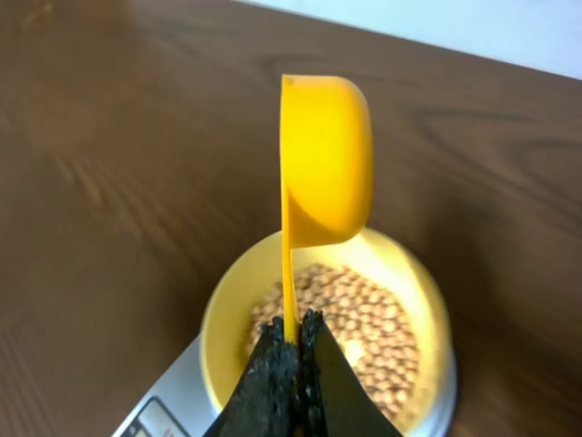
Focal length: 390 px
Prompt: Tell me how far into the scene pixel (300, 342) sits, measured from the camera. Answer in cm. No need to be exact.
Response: 9 cm

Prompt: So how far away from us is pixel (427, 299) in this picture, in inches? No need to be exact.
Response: 7 in

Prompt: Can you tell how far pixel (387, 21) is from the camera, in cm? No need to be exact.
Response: 43 cm

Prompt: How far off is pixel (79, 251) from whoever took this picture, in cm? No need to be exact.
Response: 36 cm

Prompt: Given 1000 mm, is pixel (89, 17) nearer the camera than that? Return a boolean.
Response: true

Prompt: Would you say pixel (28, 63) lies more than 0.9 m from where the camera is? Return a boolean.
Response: false

